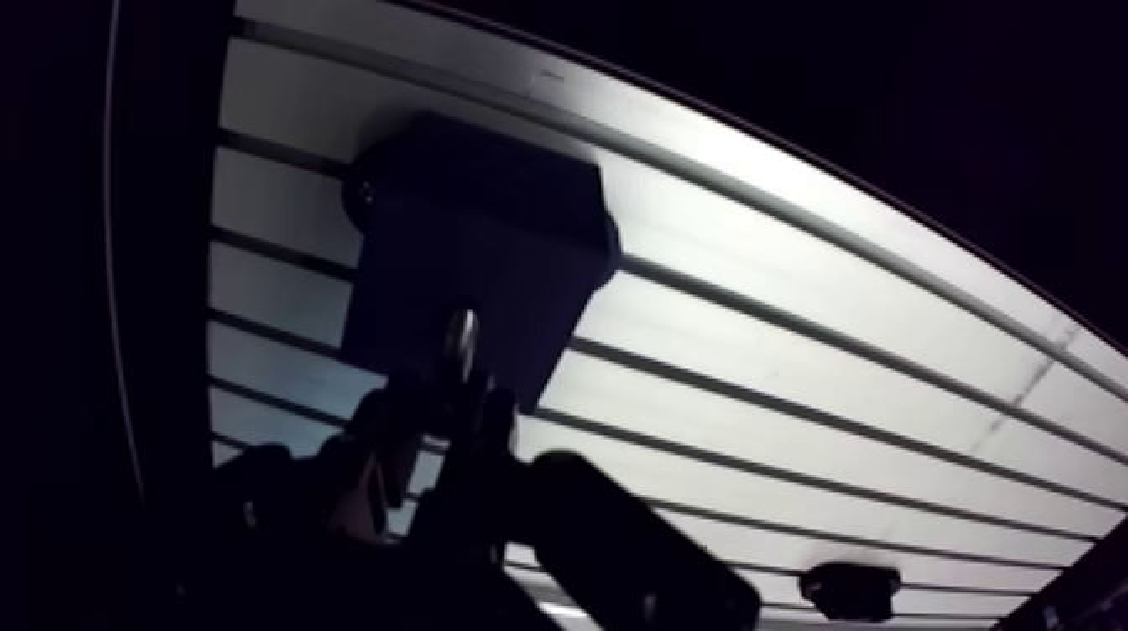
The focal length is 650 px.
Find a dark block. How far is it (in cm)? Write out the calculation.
Pixel: (475, 208)
Opposite edges: (363, 230), (589, 296)
Span in the image = √((589 - 363)² + (296 - 230)²) = 235 px
Real span ≈ 7.4 cm
Distance from the camera = focal length × real span / span in the image = 650 × 7.4 / 235 = 20.5 cm
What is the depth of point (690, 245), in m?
0.274
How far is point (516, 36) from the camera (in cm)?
22.5
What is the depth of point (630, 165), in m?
0.252
